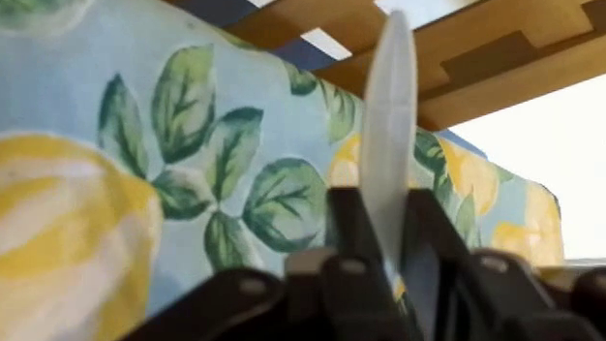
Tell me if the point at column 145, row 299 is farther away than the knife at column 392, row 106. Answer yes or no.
Yes.
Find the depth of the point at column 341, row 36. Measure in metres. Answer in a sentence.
Seen from the camera, the point at column 341, row 36 lies at a depth of 0.314 m.
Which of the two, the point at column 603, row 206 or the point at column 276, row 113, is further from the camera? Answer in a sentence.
Comparing the point at column 276, row 113 and the point at column 603, row 206, the more distant object is the point at column 603, row 206.
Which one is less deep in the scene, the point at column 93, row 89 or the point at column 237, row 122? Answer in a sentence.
When the point at column 93, row 89 and the point at column 237, row 122 are compared by distance to the camera, the closer is the point at column 93, row 89.
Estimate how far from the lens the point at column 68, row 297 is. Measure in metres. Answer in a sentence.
The distance from the camera to the point at column 68, row 297 is 0.163 m.
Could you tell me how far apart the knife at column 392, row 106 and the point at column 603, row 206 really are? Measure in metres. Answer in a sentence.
The straight-line distance between the knife at column 392, row 106 and the point at column 603, row 206 is 3.974 m.
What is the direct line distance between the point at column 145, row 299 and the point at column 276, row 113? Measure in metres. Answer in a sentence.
As the crow flies, the point at column 145, row 299 to the point at column 276, row 113 is 0.087 m.
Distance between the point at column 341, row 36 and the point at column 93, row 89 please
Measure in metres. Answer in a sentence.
The Euclidean distance from the point at column 341, row 36 to the point at column 93, row 89 measures 0.158 m.
